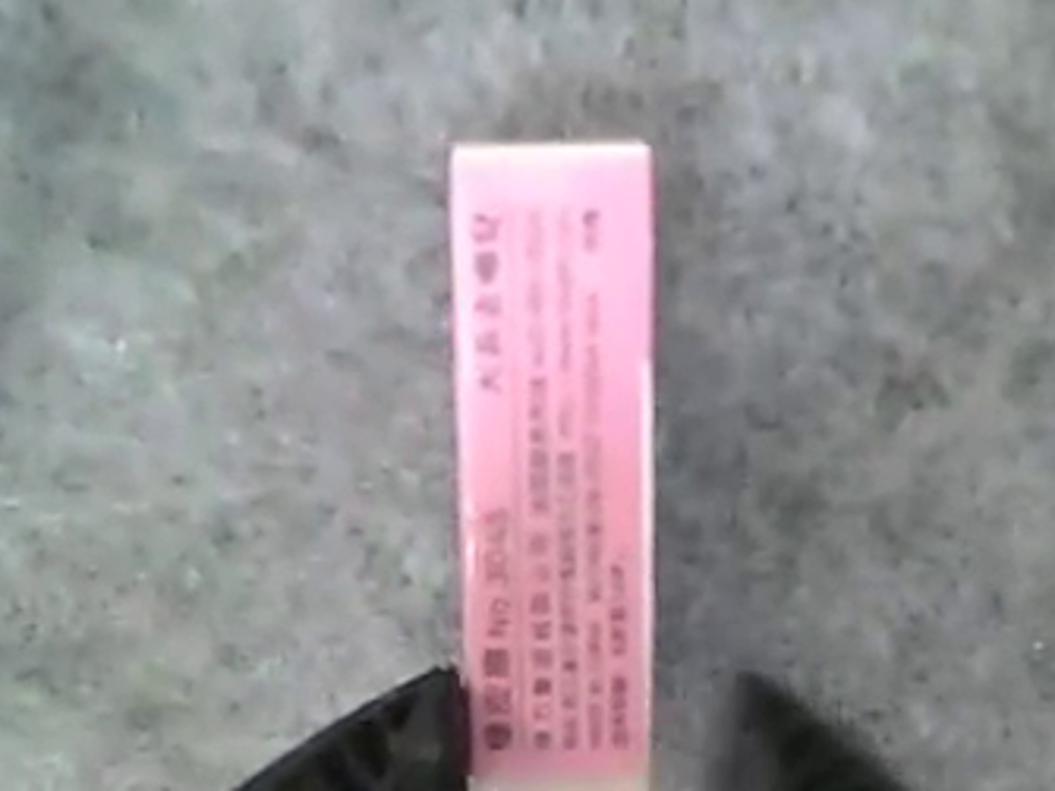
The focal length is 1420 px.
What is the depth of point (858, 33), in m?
0.121
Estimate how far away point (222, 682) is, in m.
0.132
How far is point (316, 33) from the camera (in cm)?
12.1
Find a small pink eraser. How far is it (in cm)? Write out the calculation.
Pixel: (549, 222)
Edge pixels: (460, 501), (649, 497)
Span in the image = √((649 - 460)² + (501 - 497)²) = 189 px
Real span ≈ 1.5 cm
Depth = focal length · real span / span in the image = 1420 · 1.5 / 189 = 11.3 cm
